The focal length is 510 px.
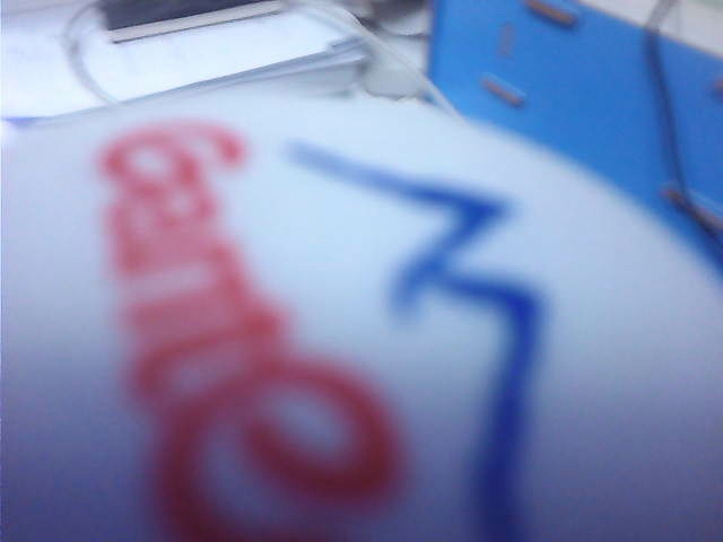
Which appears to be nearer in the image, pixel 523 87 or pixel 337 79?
pixel 523 87

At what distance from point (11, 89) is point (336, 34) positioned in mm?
295

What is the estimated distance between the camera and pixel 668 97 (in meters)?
0.250

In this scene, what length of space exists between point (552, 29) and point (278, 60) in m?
0.271

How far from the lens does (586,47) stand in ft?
0.913

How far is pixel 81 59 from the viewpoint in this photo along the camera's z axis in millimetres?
488

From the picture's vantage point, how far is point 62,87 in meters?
0.445

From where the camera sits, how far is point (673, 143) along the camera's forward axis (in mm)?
255

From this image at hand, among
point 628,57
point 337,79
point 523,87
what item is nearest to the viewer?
point 628,57

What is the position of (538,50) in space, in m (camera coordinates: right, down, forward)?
(0.100, -0.129, 0.304)

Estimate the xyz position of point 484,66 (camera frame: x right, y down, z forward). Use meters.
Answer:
(0.077, -0.135, 0.343)

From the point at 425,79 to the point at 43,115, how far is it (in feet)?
1.000

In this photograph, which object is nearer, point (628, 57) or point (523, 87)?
point (628, 57)

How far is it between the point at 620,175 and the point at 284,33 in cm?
37.6

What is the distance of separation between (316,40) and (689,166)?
0.371m

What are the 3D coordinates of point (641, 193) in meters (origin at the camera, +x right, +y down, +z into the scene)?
(0.148, -0.041, 0.279)

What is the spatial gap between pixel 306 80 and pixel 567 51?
0.237 m

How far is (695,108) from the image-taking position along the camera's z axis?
0.242 m

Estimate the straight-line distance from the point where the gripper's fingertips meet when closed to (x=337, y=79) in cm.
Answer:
41.3

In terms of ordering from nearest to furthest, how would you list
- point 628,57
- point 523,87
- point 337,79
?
point 628,57, point 523,87, point 337,79

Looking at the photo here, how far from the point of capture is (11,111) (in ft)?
1.364

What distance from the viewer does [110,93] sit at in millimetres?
439

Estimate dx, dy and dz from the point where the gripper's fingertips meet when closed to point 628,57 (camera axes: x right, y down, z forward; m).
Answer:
(0.141, -0.145, 0.165)

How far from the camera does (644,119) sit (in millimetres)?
263
